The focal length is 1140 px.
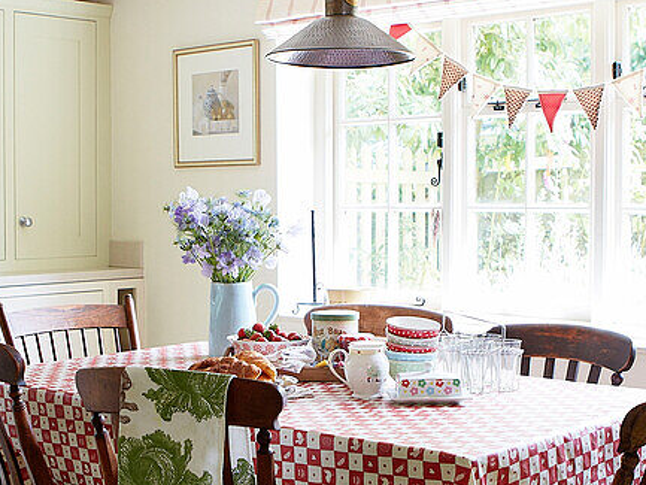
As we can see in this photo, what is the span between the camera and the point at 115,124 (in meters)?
4.99

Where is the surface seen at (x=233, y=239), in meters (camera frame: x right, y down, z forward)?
(-0.23, -0.01, 2.92)

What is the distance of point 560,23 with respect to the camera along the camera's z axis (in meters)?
3.86

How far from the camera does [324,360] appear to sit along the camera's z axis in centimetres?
283

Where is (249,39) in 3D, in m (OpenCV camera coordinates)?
(-0.29, -0.79, 4.44)

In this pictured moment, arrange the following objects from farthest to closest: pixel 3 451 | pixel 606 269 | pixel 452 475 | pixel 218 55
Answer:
pixel 218 55 > pixel 606 269 > pixel 3 451 > pixel 452 475

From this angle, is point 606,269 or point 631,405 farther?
point 606,269

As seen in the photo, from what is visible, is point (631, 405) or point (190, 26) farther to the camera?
point (190, 26)

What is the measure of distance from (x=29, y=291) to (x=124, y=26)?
1.29 m

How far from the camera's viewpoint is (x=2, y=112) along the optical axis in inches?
179

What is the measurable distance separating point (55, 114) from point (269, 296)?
178 cm

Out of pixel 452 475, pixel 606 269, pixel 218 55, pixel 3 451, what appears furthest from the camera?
pixel 218 55

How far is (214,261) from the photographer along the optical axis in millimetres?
2959

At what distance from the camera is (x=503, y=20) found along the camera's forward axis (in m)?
3.99

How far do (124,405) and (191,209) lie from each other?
0.86m

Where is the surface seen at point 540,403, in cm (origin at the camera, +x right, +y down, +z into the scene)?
(47, 35, 253)

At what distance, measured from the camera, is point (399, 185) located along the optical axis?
426 centimetres

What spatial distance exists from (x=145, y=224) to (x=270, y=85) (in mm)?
921

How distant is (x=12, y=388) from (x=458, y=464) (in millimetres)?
1047

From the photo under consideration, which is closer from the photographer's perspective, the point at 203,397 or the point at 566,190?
the point at 203,397

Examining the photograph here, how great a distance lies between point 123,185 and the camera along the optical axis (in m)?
4.97

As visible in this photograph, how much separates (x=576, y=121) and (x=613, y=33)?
0.99 ft

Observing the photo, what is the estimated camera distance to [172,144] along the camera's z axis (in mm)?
4729
